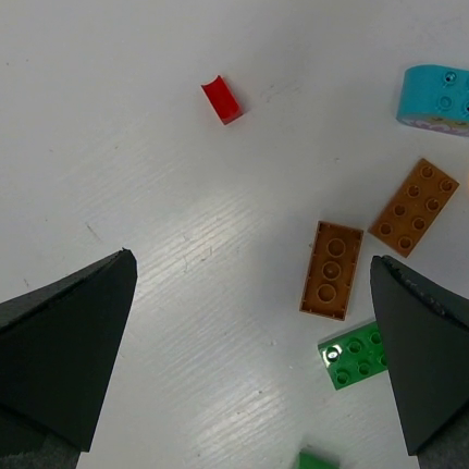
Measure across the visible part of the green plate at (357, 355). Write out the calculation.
Real span ≈ 3.4 cm
Opposite edges: (344, 332), (365, 379)
Span in the image = √((365 - 344)² + (379 - 332)²) = 51 px
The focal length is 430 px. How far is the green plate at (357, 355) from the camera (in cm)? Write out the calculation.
Distance = focal length · real span / span in the image = 430 · 3.4 / 51 = 28.7 cm
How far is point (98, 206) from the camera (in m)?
0.316
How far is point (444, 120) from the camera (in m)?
0.273
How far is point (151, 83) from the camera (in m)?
0.316
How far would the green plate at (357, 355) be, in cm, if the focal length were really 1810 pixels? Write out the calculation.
Distance = focal length · real span / span in the image = 1810 · 3.4 / 51 = 120.7 cm
